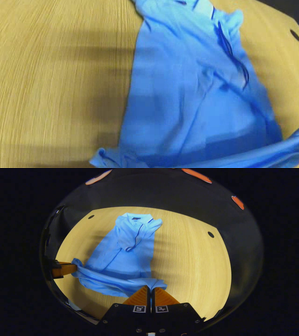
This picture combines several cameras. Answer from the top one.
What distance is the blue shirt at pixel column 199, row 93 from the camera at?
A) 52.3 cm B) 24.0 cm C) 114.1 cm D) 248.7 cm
B
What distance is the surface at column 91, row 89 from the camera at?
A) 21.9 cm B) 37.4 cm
A
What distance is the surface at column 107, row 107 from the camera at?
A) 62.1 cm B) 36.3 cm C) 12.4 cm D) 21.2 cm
D
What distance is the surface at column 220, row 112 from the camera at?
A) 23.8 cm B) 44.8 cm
A
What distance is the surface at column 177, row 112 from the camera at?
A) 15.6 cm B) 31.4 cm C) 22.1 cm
C
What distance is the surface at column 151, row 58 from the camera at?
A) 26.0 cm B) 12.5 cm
A
